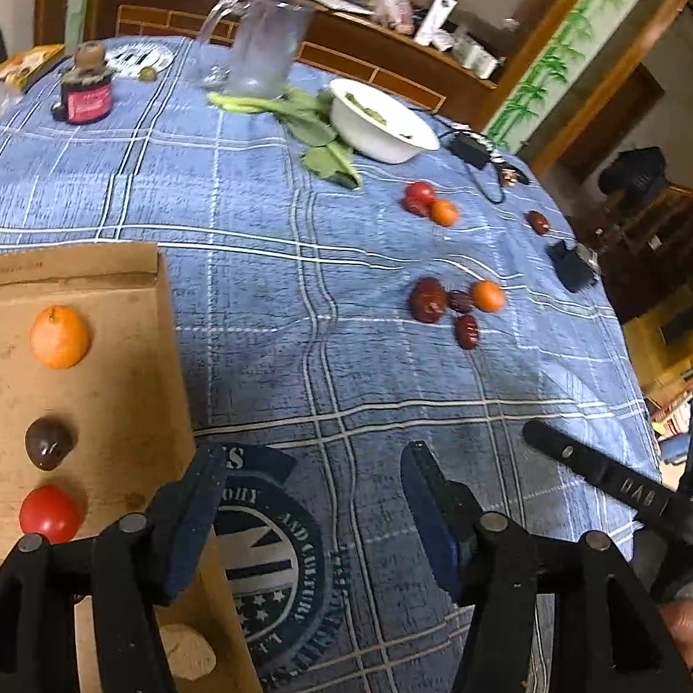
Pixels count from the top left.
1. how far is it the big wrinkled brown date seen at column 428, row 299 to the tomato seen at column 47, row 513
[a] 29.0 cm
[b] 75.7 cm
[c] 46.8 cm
[a]
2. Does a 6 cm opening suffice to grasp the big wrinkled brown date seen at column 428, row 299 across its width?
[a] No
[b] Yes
[b]
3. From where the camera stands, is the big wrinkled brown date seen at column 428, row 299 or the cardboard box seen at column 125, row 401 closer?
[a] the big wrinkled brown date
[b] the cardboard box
[b]
